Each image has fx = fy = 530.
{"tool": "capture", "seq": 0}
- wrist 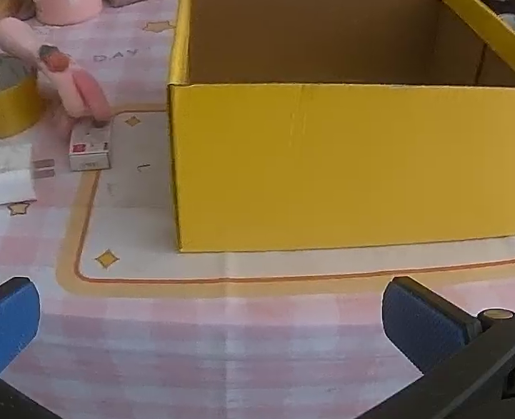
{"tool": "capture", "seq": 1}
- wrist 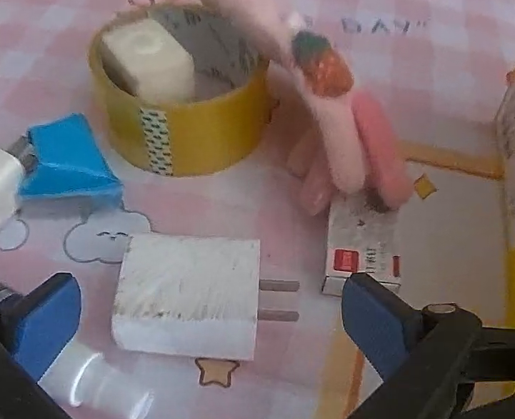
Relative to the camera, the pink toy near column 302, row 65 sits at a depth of 0.199 metres.
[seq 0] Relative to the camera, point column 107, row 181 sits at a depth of 0.373 metres.
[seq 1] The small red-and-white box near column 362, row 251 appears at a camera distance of 0.209 metres.
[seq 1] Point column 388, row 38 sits 0.321 metres from the camera.
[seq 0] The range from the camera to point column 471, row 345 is 0.084 metres.
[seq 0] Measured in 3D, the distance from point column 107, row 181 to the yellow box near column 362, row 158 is 0.187 metres.
